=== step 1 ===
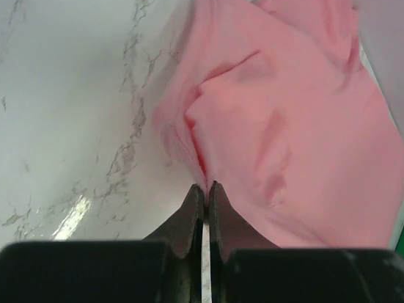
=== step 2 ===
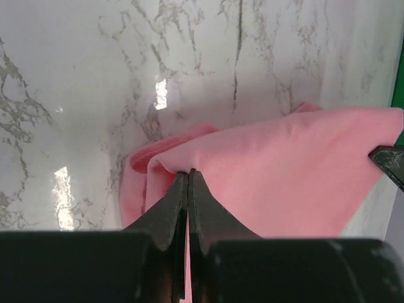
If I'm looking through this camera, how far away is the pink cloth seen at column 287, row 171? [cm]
22.3
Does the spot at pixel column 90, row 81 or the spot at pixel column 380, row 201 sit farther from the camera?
spot at pixel column 380, row 201
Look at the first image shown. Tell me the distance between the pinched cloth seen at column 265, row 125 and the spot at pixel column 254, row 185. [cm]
6.8
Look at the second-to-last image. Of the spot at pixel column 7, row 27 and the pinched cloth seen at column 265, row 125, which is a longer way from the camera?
pinched cloth seen at column 265, row 125
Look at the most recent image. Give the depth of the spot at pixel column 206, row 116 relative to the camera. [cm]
21.4
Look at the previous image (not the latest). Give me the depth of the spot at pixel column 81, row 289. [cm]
3.1
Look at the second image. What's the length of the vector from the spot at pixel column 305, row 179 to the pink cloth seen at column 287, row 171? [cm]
2.5
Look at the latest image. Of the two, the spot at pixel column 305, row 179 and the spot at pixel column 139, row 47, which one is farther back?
spot at pixel column 305, row 179
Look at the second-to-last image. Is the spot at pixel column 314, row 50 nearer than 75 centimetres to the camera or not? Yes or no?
Yes.
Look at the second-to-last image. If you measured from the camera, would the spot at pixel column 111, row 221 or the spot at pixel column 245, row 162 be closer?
spot at pixel column 111, row 221
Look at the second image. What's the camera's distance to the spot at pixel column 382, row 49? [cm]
39.1
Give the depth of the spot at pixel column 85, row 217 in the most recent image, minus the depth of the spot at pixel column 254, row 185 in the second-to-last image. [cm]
-14.1
